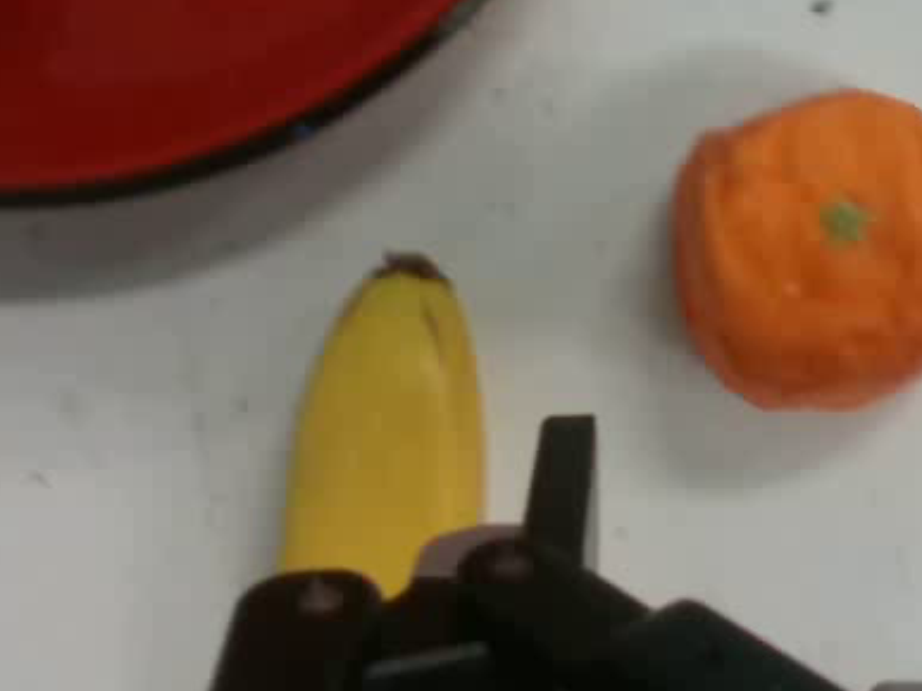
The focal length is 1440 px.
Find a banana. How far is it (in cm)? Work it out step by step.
Pixel: (389, 475)
Edges: (304, 410), (483, 437)
Span in pixels = √((483 − 304)² + (437 − 410)²) = 181 px
True span ≈ 3.4 cm
Distance = focal length × true span / span in pixels = 1440 × 3.4 / 181 = 27.0 cm
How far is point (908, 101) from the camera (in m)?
0.301
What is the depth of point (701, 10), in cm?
30.5
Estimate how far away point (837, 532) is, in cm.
29.0
